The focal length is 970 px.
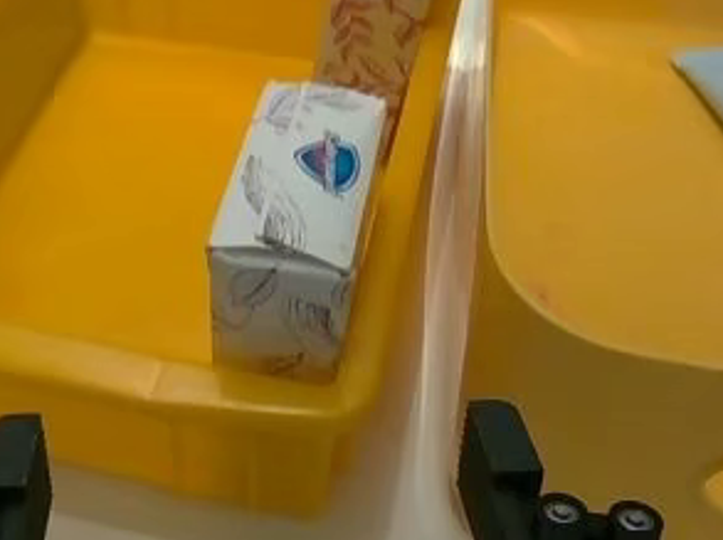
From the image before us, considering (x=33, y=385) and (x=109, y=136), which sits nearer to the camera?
(x=33, y=385)

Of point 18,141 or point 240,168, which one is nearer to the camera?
point 240,168

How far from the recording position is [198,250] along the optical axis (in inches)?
14.16

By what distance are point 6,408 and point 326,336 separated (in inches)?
4.04

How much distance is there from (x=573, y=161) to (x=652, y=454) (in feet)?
0.680

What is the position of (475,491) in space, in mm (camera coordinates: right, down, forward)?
(20, 40, 175)

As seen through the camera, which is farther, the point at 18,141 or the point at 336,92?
the point at 18,141

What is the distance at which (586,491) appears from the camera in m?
0.248

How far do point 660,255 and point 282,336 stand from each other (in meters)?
0.195

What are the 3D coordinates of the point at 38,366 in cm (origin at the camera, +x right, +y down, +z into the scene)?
(-8.2, 2.4, 23.8)

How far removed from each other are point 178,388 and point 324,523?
0.084 metres

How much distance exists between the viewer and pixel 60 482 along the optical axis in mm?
293

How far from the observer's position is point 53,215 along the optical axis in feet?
1.197

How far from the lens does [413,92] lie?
32.4cm

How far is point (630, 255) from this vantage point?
0.384 metres

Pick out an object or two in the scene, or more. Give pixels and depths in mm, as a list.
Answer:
- cartons (294, 233): 223 mm

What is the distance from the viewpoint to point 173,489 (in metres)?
0.292

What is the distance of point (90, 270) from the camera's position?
1.145 feet
